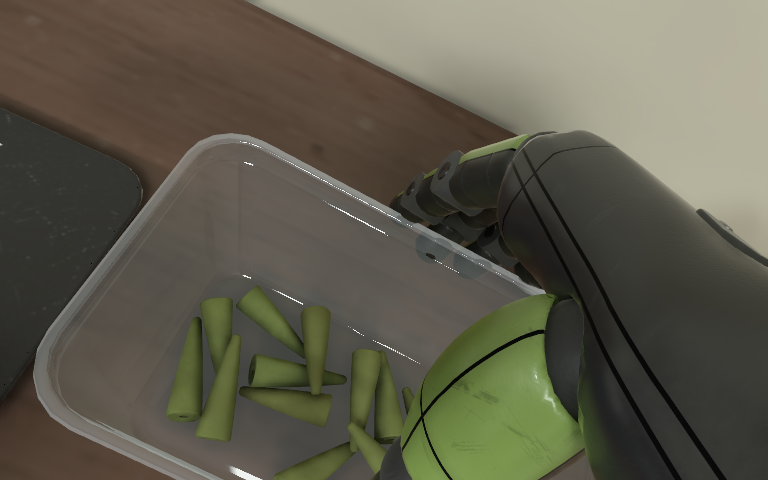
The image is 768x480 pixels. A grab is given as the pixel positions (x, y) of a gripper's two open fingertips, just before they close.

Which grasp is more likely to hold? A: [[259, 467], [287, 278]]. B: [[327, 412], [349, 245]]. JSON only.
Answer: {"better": "A", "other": "finger_hits_object"}

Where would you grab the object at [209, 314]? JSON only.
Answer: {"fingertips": [[161, 335], [347, 412]]}

